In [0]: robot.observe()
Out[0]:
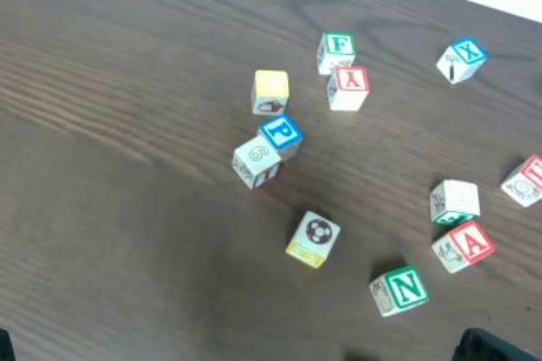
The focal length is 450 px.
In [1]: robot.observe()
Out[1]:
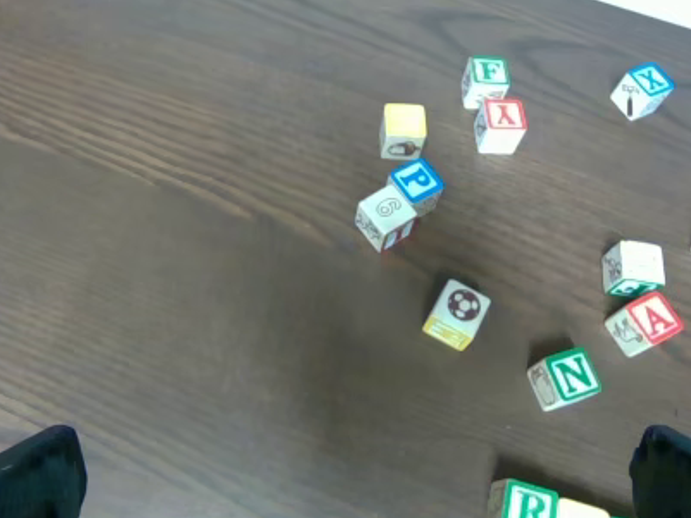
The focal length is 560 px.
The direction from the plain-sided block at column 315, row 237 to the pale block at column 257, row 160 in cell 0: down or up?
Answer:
up
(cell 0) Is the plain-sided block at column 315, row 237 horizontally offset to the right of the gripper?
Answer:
yes
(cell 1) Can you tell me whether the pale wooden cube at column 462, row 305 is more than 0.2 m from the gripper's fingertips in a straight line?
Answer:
yes
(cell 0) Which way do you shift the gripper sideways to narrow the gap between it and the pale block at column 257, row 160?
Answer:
right
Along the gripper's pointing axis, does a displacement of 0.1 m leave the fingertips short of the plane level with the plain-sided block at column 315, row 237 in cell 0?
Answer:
yes
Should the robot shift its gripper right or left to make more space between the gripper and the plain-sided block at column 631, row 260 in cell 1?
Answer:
left
